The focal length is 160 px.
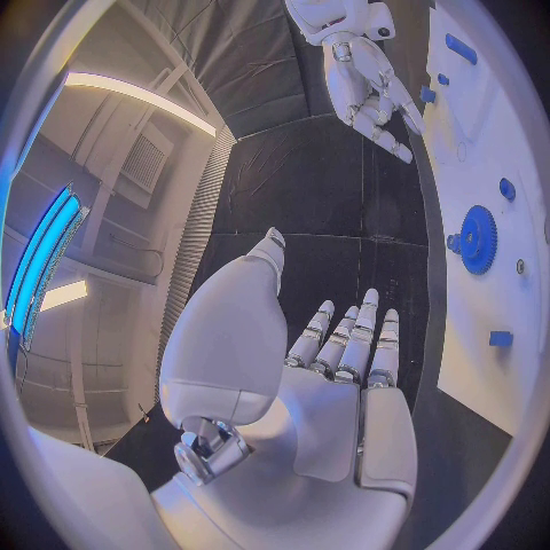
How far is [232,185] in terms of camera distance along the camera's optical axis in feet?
3.537

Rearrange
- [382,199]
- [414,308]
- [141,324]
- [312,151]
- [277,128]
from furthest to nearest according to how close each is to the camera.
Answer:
[141,324]
[277,128]
[312,151]
[382,199]
[414,308]

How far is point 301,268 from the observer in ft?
2.344

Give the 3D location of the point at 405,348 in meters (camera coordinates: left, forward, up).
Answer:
(-0.479, 0.448, -0.219)

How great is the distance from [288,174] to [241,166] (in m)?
0.447

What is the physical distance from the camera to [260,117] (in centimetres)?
101.9

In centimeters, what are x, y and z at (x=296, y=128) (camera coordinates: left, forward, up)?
(-13.3, 95.3, 87.4)

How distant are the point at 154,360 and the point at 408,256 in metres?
2.007

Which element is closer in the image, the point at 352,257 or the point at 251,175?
the point at 352,257

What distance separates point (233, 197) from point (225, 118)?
66.2cm

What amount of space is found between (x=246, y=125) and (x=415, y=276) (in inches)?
57.93

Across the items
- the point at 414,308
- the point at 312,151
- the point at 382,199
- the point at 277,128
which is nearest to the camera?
the point at 414,308

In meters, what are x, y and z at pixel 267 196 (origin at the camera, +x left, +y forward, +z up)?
(0.065, 0.902, 0.391)

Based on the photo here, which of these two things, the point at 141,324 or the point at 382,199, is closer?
the point at 382,199

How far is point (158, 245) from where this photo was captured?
145.7 cm

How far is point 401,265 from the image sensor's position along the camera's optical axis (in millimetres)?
525

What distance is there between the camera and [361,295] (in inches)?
22.47

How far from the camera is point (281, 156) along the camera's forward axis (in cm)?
93.3

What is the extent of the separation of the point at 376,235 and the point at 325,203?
27.9 cm

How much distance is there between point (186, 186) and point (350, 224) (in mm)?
1740

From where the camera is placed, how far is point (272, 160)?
95.7cm

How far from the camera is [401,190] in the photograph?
1.884 feet

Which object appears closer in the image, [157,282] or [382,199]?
[382,199]
